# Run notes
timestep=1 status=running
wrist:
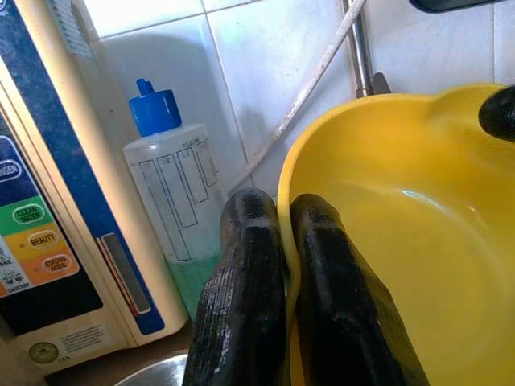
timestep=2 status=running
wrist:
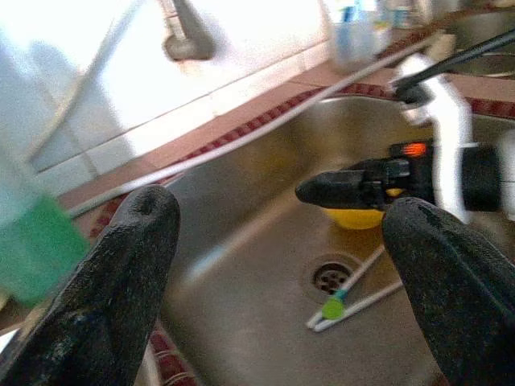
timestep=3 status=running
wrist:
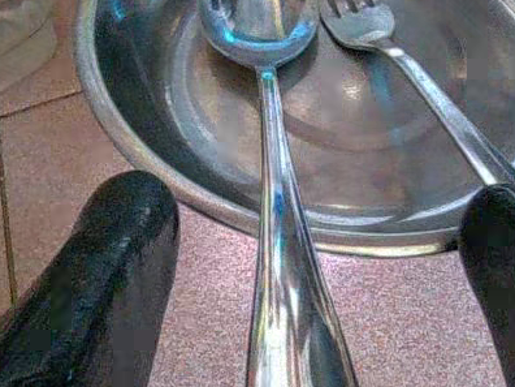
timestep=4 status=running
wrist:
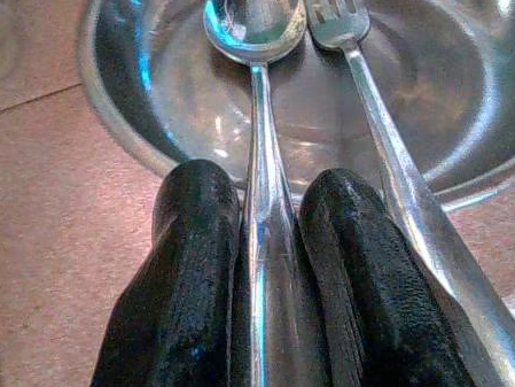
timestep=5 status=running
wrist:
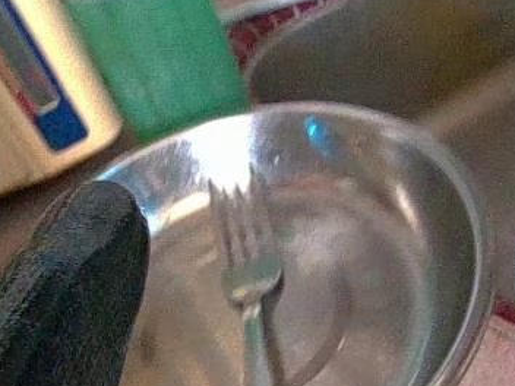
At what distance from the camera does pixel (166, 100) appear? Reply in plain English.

Pixel (166, 100) is at a depth of 27.2 centimeters.

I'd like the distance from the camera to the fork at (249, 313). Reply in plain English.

The fork at (249, 313) sits 20.4 centimeters from the camera.

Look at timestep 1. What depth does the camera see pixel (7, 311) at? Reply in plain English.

Pixel (7, 311) appears at a camera distance of 22.6 centimeters.

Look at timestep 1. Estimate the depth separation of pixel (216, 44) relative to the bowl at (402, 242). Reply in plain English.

Compared with the bowl at (402, 242), pixel (216, 44) is farther from the lens by 23.4 centimeters.

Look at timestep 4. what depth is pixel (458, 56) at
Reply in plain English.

Along the camera's viewing axis, pixel (458, 56) is 17.2 centimeters out.

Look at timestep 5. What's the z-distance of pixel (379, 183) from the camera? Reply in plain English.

Pixel (379, 183) lies at roughly 22.0 centimeters from the camera.

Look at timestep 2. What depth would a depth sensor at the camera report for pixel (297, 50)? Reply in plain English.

Relative to the camera, pixel (297, 50) sits at a depth of 56.9 centimeters.

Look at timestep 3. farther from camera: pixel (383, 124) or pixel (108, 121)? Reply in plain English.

Depth comparison of pixel (383, 124) and pixel (108, 121): the farther is pixel (383, 124).

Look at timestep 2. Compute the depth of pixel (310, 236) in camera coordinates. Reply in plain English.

The camera is separated from pixel (310, 236) by 46.6 centimeters.

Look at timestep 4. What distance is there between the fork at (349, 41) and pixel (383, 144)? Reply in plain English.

Straight-line distance, the fork at (349, 41) to pixel (383, 144): 6.1 centimeters.

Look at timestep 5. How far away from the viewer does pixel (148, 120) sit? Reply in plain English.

The range from the camera to pixel (148, 120) is 27.8 centimeters.

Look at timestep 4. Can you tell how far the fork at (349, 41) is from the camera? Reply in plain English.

From the lens, the fork at (349, 41) is about 17.0 centimeters away.

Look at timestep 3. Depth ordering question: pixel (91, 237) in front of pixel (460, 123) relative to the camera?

Yes.

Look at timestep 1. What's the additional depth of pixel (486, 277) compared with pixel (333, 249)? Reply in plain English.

From the camera, pixel (486, 277) is more distant than pixel (333, 249) by 8.0 centimeters.

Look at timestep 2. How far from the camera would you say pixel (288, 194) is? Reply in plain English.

From the lens, pixel (288, 194) is about 51.7 centimeters away.

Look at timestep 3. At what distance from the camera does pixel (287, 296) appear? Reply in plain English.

Pixel (287, 296) lies at roughly 10.0 centimeters from the camera.

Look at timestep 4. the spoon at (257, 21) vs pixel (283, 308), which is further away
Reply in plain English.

Ranking the spoon at (257, 21) and pixel (283, 308) by depth, the farther comes out as the spoon at (257, 21).

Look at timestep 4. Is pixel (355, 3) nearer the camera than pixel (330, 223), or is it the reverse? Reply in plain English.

Of the two, pixel (355, 3) and pixel (330, 223), the one nearest the camera is pixel (330, 223).

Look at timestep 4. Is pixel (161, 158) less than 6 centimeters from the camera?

No.

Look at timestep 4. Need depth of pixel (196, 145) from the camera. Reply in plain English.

Pixel (196, 145) sits 15.8 centimeters from the camera.

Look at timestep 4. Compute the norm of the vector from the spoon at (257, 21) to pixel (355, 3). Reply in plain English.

Measured in 3D, the distance from the spoon at (257, 21) to pixel (355, 3) is 4.1 centimeters.

